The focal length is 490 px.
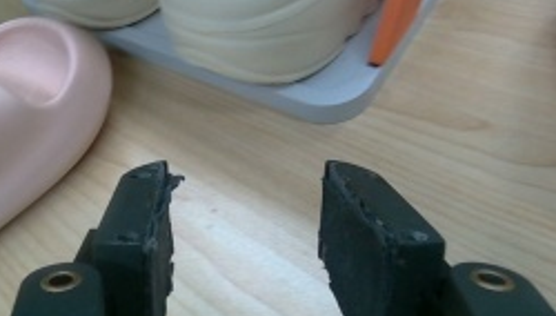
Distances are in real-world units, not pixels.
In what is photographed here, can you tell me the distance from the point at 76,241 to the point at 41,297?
150 mm

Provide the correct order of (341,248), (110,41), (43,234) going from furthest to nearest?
(110,41) > (43,234) > (341,248)

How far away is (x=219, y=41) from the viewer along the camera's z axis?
19.8cm

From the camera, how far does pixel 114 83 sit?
0.843 feet

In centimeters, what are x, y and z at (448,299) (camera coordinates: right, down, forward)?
(2.5, 2.1, 7.4)

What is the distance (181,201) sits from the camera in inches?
8.16

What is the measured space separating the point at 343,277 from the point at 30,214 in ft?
0.57

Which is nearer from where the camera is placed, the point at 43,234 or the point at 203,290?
the point at 203,290

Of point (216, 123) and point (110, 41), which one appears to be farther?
point (110, 41)

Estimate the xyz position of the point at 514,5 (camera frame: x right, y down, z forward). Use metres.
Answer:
(0.112, -0.073, 0.252)

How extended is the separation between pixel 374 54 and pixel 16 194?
172 mm

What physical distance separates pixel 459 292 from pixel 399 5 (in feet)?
0.53

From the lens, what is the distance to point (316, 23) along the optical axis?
0.20m

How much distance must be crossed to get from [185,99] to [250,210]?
0.07 meters

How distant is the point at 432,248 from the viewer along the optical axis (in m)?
0.08

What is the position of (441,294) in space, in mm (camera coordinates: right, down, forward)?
(24, 21, 77)

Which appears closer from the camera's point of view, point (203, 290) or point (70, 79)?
point (203, 290)

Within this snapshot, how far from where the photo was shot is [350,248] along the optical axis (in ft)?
0.30

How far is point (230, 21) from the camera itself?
192 mm

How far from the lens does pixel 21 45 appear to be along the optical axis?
23.4 centimetres

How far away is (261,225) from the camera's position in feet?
0.65

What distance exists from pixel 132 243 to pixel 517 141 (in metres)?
0.18

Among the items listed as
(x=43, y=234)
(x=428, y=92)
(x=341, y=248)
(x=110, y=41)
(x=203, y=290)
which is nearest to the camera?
(x=341, y=248)
